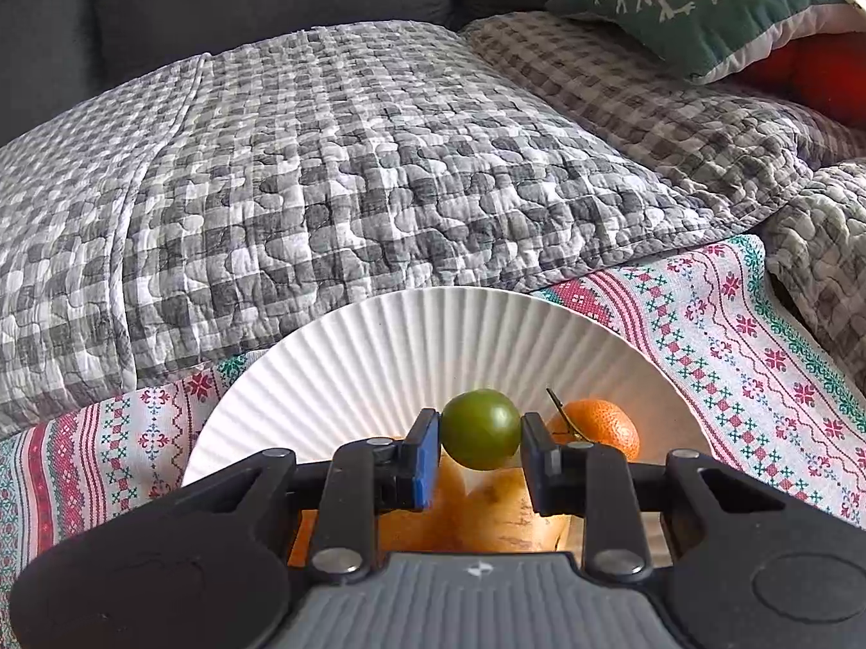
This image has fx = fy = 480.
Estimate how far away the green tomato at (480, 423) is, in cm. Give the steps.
True size ≈ 2.6 cm
Endpoints: (480, 389), (480, 469)
Apparent size = 469 − 389 = 80 px
Depth = focal length × true size ÷ apparent size = 480 × 2.6 ÷ 80 = 15.6 cm
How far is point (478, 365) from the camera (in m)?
0.220
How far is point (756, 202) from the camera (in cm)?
29.2
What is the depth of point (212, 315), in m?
0.235
